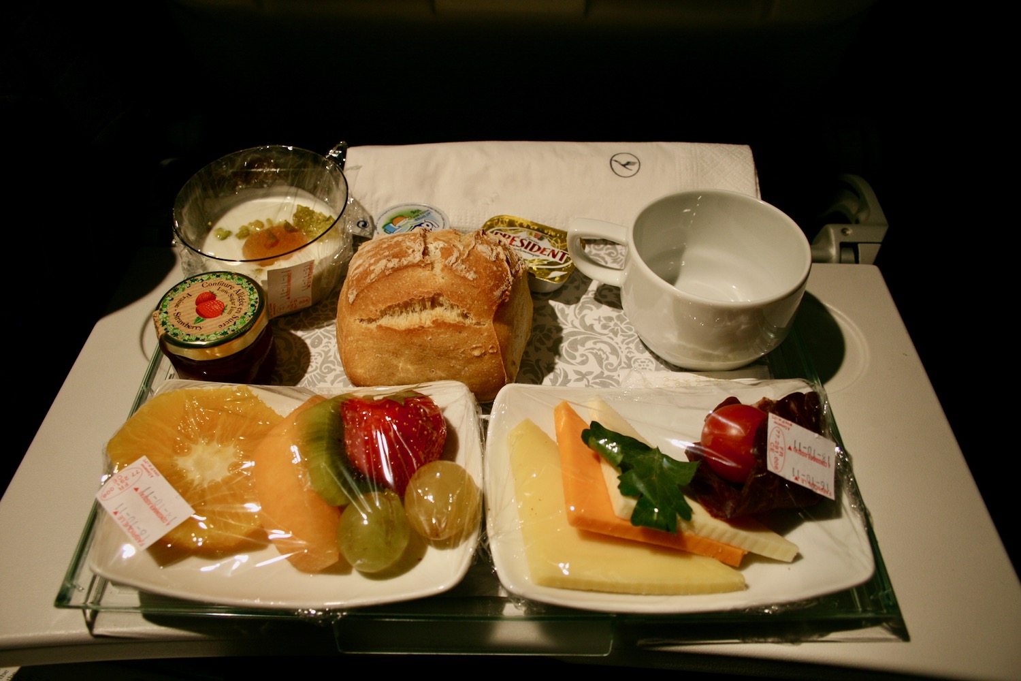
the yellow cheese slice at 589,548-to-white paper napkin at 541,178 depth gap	15.1 cm.
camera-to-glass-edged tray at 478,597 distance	24.5 cm.
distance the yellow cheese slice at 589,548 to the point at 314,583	9.1 cm.
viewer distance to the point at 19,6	36.9 cm.
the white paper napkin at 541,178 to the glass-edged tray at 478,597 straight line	22.7 cm.
